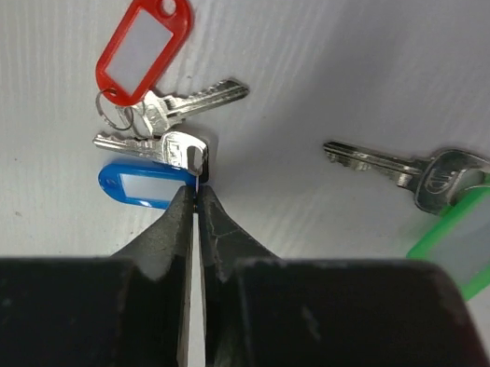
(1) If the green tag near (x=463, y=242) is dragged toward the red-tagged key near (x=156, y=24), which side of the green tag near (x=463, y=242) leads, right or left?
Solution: left
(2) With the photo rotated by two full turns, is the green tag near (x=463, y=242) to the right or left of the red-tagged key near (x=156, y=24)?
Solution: right
